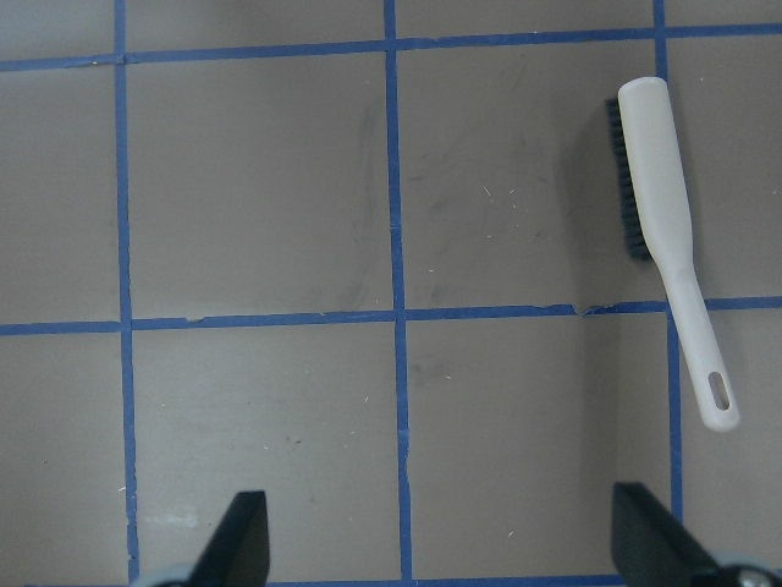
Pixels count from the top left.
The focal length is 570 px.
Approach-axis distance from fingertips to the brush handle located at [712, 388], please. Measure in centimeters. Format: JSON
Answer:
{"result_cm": 25.1}
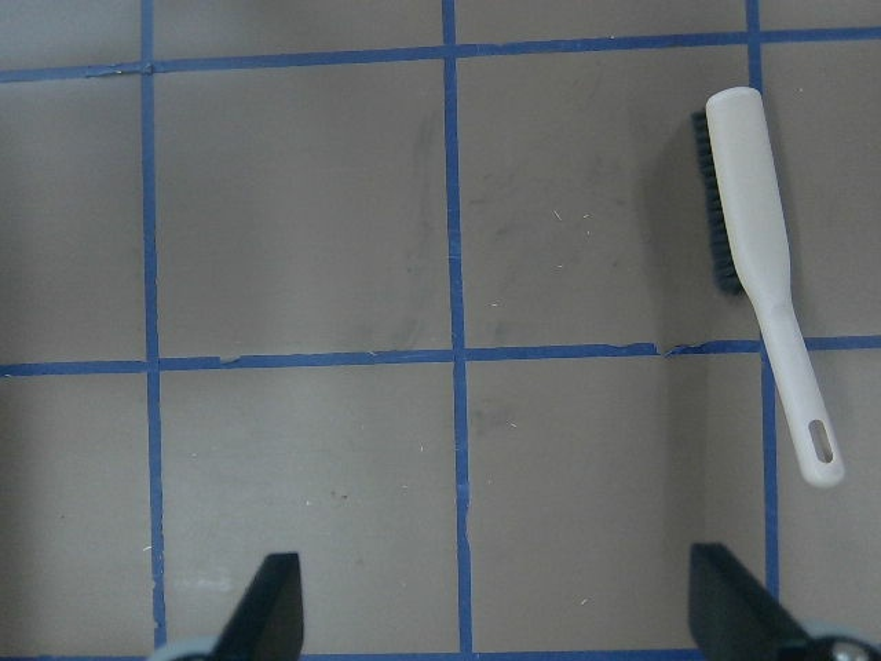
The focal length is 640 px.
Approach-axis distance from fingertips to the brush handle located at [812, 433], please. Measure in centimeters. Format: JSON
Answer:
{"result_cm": 24.8}
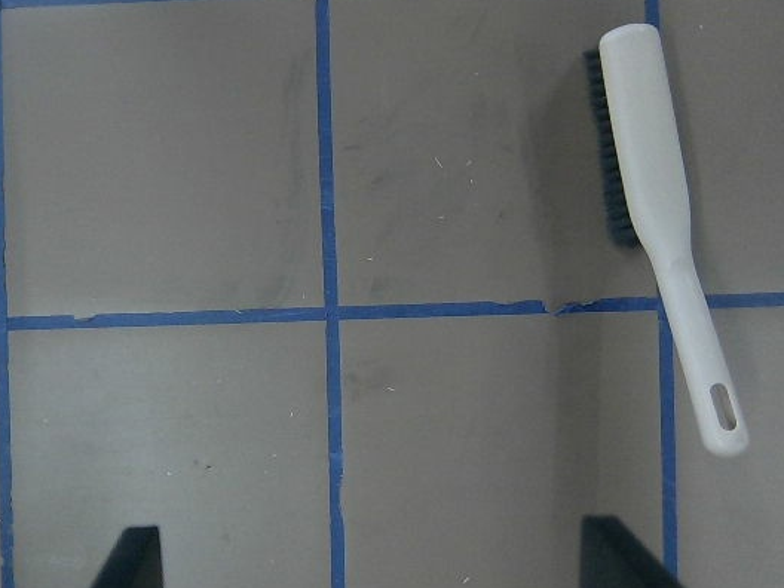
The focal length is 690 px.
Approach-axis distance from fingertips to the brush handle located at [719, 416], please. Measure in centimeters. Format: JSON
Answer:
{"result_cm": 24.2}
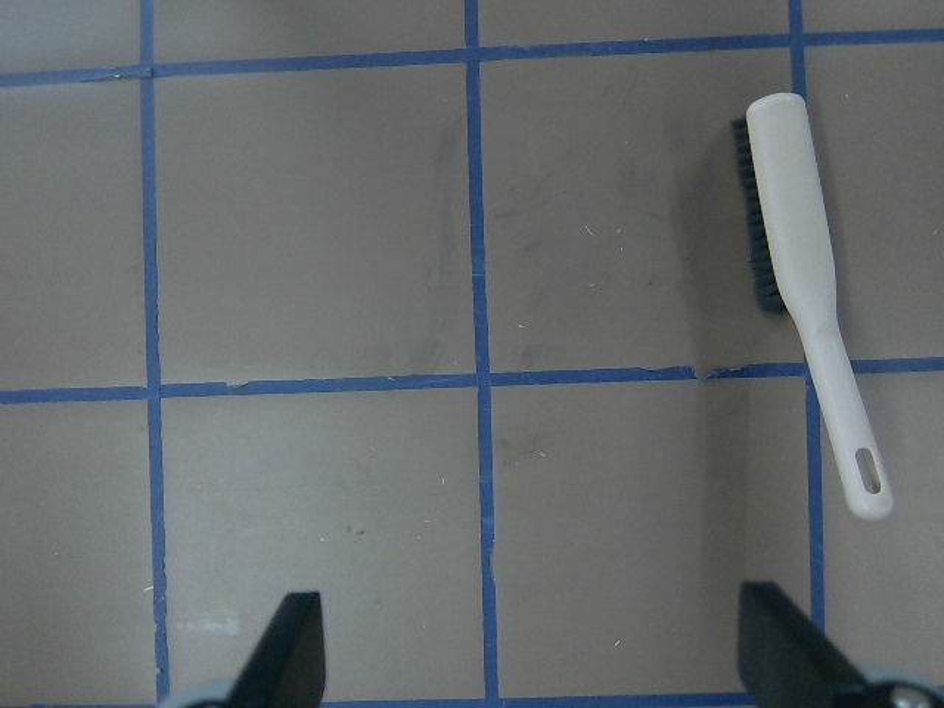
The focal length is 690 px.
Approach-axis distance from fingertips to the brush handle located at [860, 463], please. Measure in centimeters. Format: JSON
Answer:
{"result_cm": 25.3}
